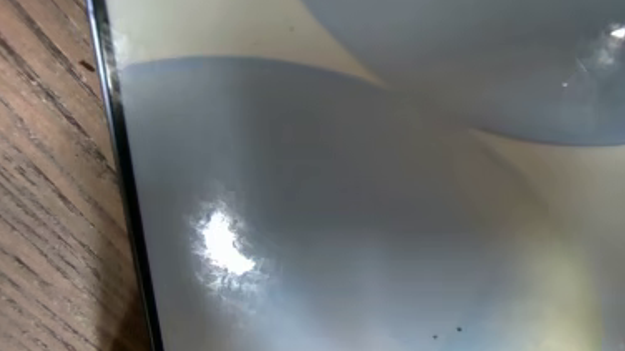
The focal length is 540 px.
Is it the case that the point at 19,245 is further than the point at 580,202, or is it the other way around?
the point at 19,245

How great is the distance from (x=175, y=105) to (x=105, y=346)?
5.1cm

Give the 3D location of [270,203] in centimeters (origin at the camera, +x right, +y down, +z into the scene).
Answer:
(-0.5, 0.4, 7.0)

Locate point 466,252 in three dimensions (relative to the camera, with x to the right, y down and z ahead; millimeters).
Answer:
(20, 10, 69)

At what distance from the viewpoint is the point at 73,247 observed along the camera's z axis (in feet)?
0.284

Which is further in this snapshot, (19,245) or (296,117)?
(19,245)

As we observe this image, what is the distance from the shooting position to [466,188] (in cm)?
6.5

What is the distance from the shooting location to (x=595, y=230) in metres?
0.066

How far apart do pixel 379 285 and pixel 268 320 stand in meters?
0.017

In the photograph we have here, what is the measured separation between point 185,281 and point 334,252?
0.072ft

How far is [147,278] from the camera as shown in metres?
0.079

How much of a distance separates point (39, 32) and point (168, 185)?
0.079ft

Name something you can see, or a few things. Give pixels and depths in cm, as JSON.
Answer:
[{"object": "phone", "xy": [423, 197], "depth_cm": 6.6}]

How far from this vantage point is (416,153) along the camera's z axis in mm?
64

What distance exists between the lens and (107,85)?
2.62 inches

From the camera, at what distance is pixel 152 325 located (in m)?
0.084

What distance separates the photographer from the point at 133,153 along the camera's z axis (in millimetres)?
69
